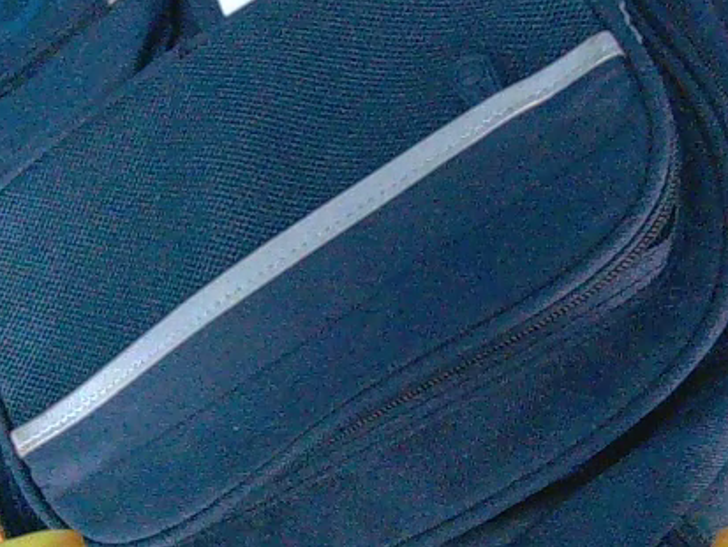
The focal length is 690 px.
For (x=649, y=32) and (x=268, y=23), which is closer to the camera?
(x=649, y=32)

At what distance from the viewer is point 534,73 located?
0.197 metres

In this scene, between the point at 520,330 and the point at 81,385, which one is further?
the point at 81,385

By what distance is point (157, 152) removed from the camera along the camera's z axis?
24.4 centimetres

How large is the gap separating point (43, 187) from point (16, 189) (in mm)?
12

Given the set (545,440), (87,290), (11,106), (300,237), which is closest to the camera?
(545,440)

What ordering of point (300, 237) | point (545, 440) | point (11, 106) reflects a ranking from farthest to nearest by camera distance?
point (11, 106) → point (300, 237) → point (545, 440)

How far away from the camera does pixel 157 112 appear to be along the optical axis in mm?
251

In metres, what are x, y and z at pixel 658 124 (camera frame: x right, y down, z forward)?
(0.075, -0.038, 0.175)

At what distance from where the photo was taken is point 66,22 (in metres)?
0.301

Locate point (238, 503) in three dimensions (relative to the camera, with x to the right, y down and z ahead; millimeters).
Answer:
(-36, 67, 198)

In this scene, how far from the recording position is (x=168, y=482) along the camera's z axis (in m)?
0.208

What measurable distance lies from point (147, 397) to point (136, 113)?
0.106 metres

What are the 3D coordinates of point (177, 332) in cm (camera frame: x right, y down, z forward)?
(-5.7, 1.8, 21.4)

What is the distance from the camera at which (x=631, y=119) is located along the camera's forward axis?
0.586 feet

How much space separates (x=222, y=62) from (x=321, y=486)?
150mm

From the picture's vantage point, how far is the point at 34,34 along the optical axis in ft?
1.018

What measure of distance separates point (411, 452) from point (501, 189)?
2.94 inches

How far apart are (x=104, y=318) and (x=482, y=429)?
13.1 centimetres

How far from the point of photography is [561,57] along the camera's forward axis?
0.195 meters

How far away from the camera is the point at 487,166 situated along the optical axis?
189 mm

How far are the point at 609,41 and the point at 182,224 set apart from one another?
141 mm

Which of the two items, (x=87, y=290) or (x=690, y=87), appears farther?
(x=87, y=290)
